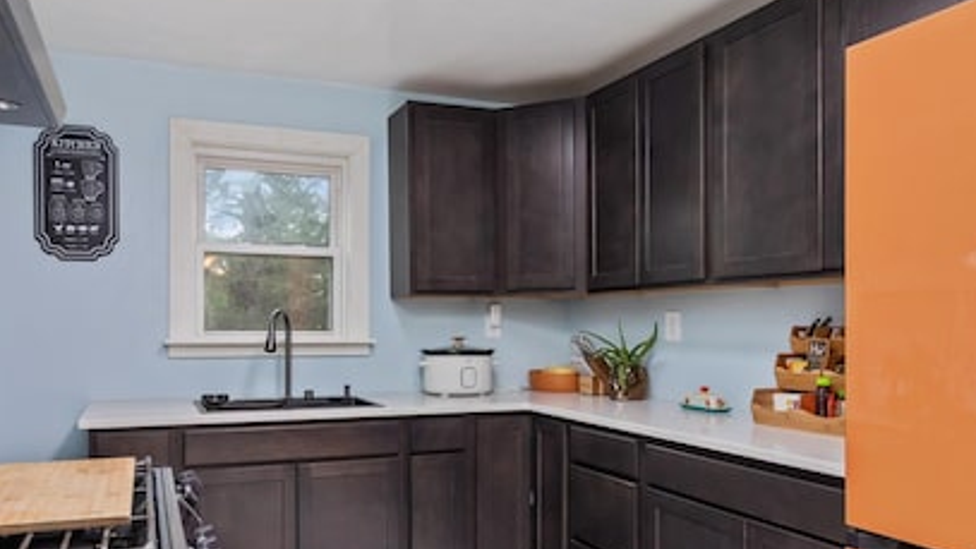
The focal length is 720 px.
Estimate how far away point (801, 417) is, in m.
2.32
